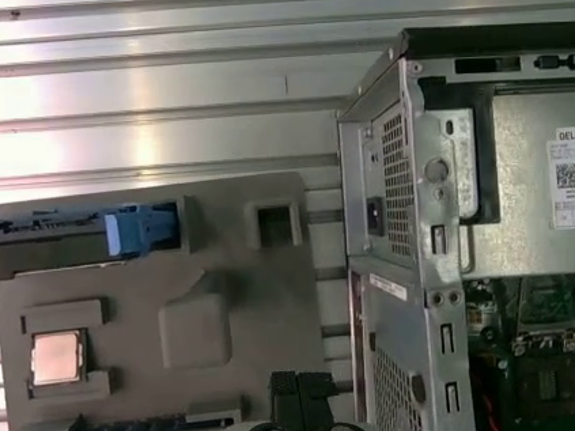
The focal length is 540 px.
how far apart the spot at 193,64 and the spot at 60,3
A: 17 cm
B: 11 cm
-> B
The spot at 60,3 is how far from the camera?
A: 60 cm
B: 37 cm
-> B
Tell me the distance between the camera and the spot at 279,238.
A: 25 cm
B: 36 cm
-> B
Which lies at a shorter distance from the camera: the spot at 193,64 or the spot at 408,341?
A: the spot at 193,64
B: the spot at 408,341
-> B
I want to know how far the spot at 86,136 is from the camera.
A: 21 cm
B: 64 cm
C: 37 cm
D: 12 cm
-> C
